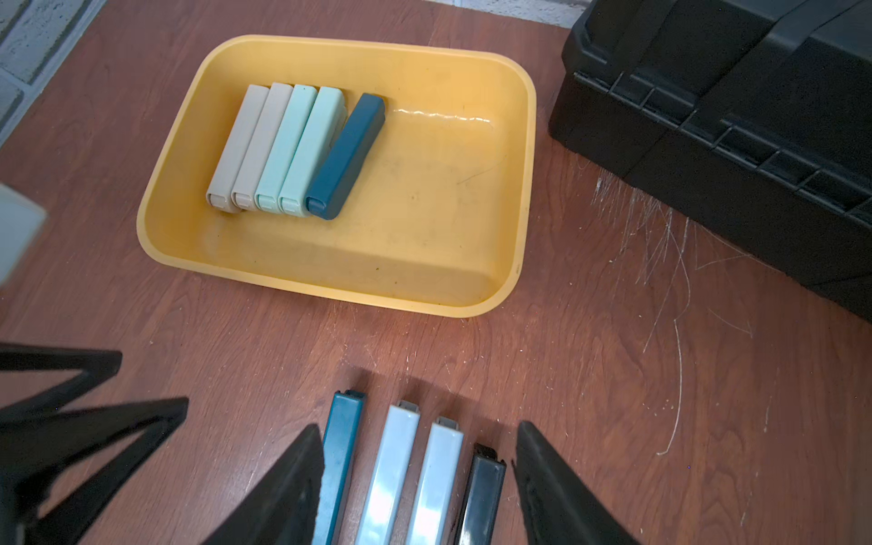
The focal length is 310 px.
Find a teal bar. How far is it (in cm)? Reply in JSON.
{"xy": [346, 409], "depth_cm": 26.2}
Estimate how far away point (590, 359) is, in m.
0.291
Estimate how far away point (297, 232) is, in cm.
33.8
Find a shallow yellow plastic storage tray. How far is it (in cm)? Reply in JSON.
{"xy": [422, 245], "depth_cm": 32.8}
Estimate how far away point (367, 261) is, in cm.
32.6
